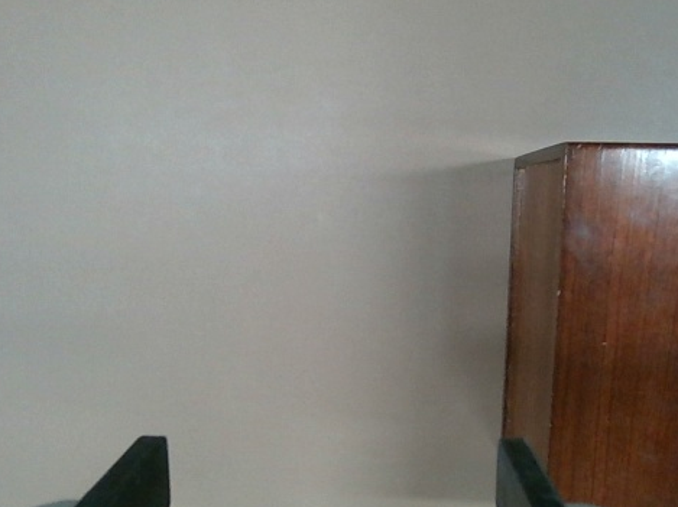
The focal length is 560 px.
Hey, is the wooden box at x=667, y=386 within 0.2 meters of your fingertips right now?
No

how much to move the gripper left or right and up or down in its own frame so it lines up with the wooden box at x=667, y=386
Right by 0.239 meters and down by 0.060 meters

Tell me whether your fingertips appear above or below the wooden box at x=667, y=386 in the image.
Below

